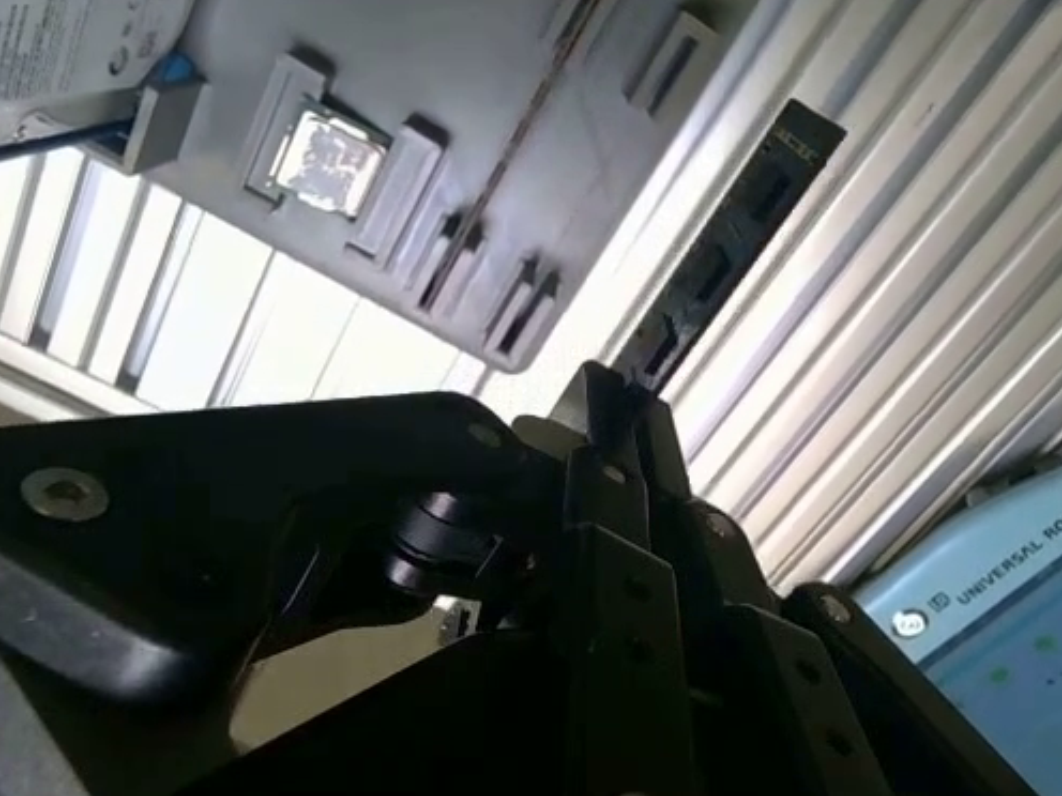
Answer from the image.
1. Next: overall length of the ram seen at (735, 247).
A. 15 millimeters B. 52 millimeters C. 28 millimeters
B
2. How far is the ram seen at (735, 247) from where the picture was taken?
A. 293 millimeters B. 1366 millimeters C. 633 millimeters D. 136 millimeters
D
